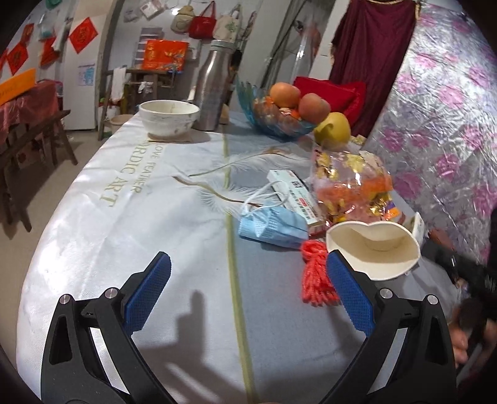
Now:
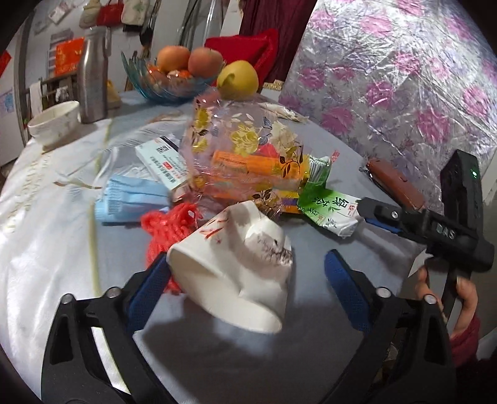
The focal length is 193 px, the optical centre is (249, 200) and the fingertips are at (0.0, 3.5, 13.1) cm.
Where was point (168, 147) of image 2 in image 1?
[301, 185]
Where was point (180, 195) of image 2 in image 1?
[314, 231]
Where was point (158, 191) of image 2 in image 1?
[303, 227]
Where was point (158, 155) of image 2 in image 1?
[294, 189]
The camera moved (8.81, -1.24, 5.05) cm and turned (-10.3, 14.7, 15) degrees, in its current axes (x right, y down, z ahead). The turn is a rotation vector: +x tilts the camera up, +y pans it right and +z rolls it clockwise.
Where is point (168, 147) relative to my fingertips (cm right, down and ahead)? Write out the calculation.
Match in image 1: (301, 185)
Lens distortion: too large to triangulate
Estimated depth ≈ 21.7 cm
Right of the camera ≈ -10.0 cm
Down from the camera ≈ -6.5 cm
Offset = (right, down, depth) - fingertips = (-10.0, -6.5, 21.7) - (0.0, 3.5, 13.1) = (-10.0, -10.0, 8.6) cm
Would the fingertips close on that exact spot? no
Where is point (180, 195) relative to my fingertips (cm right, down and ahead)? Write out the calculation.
Match in image 1: (314, 231)
Lens distortion: too large to triangulate
Estimated depth ≈ 17.8 cm
Right of the camera ≈ -6.7 cm
Down from the camera ≈ -0.5 cm
Offset = (right, down, depth) - fingertips = (-6.7, -0.5, 17.8) - (0.0, 3.5, 13.1) = (-6.7, -4.0, 4.7) cm
Would the fingertips close on that exact spot? no
